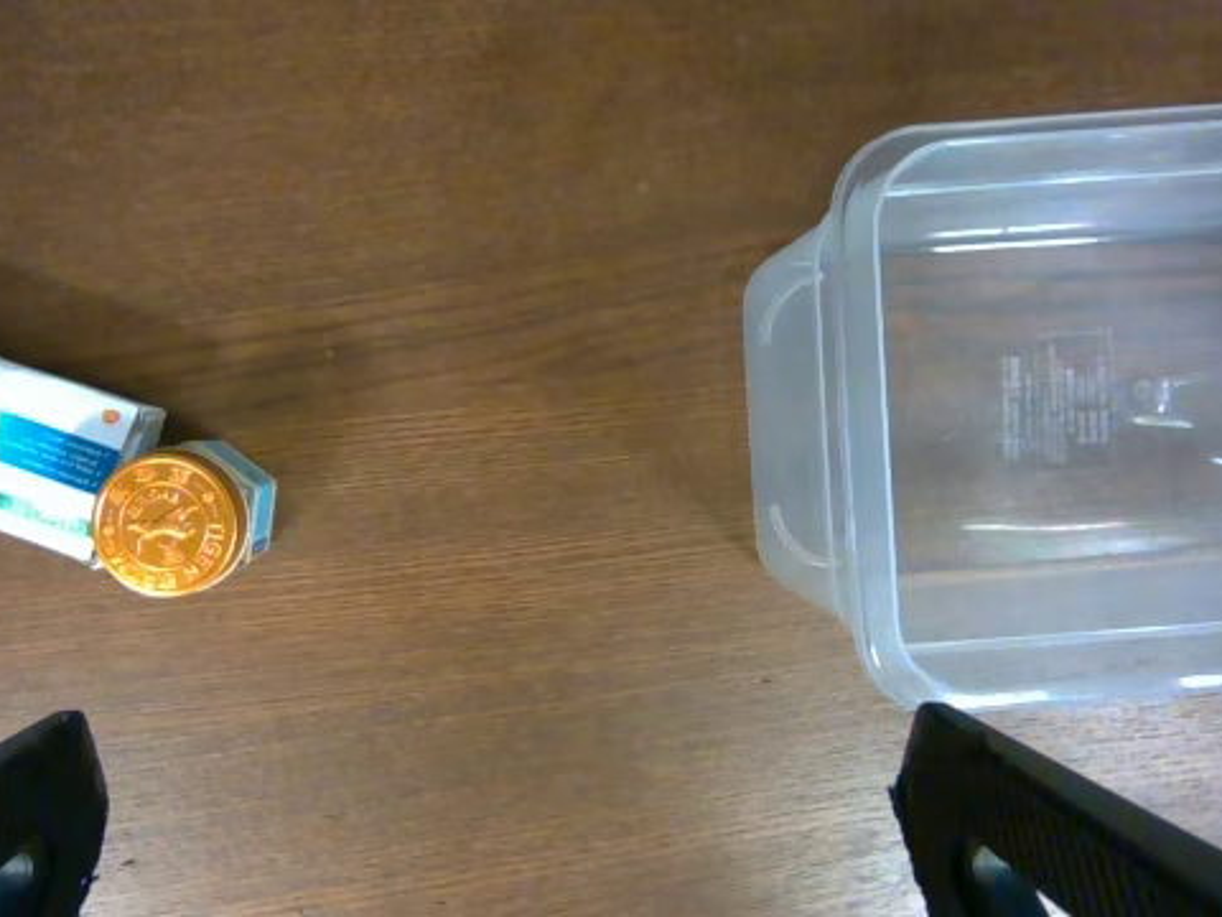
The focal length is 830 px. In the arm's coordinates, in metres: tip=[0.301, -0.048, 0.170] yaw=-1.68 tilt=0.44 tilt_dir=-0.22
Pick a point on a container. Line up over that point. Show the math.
Container: at (1034, 319)
Going straight down, the gripper lands at: (478, 553)
Error right in the image ≈ 0.193 m
Error up in the image ≈ 0.083 m
Image right, in the arm's axes = (cos(yaw), sin(yaw)) = (cos(-1.68), sin(-1.68)) = (-0.109, -0.994)
Image up, in the arm's axes = (-sin(yaw), cos(yaw)) = (0.994, -0.109)
Move = error right × image right + error up × image up = 0.193 × (-0.109, -0.994) + 0.083 × (0.994, -0.109) = (0.061, -0.201) m
New position = tip + move = (0.301, -0.048) + (0.061, -0.201) = (0.362, -0.249) m
Length of the move = √(0.061² + (-0.201)²) = 0.210 m
Lined up to begin with (within 0.02 m)? 0.210 ≥ 0.02, so no
